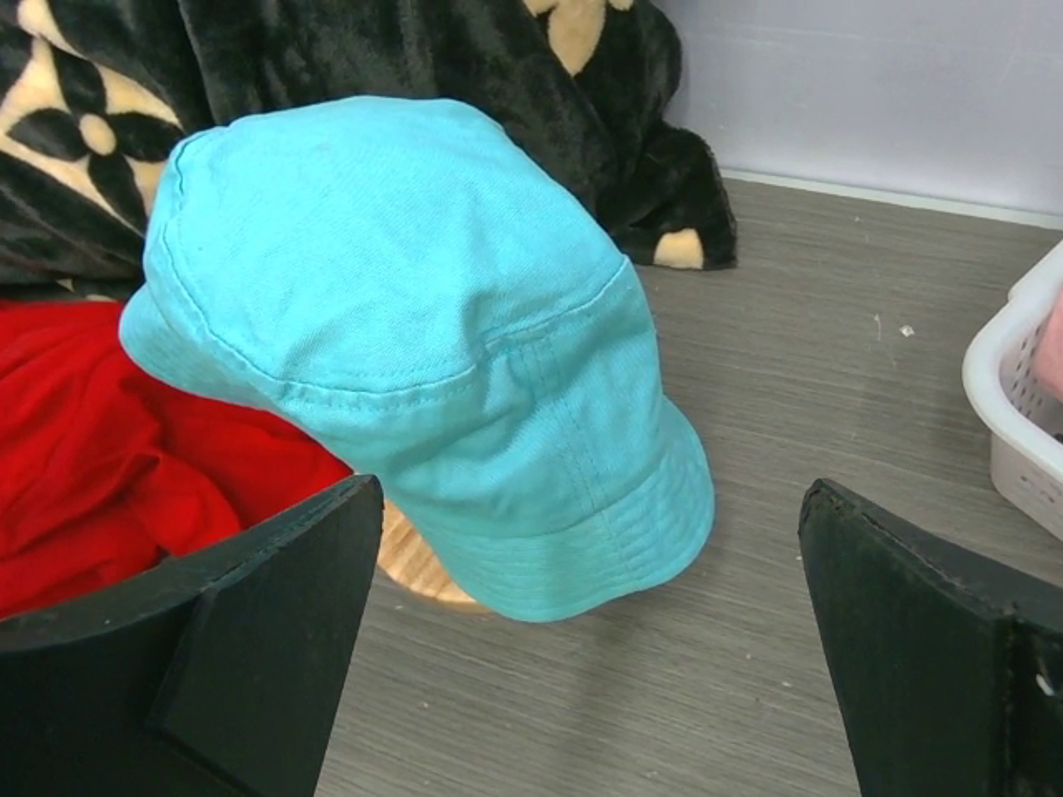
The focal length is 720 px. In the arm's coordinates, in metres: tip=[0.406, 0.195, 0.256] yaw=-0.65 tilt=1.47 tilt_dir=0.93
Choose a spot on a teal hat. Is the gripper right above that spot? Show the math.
Teal hat: at (404, 316)
Where the gripper would land: (652, 719)
Offset right in the image ≈ -0.054 m
Offset up in the image ≈ 0.068 m
Image right, in the arm's axes = (cos(yaw), sin(yaw)) = (cos(-0.65), sin(-0.65)) = (0.796, -0.605)
Image up, in the arm's axes = (-sin(yaw), cos(yaw)) = (0.605, 0.796)
Move = offset right · image right + offset up · image up = -0.054 · (0.796, -0.605) + 0.068 · (0.605, 0.796) = (-0.002, 0.087) m
Goal = tip + move = (0.406, 0.195) + (-0.002, 0.087) = (0.404, 0.282) m
Length of the move = √((-0.002)² + 0.087²) = 0.087 m
Lined up (within 0.02 m)? 0.087 ≥ 0.02, so no
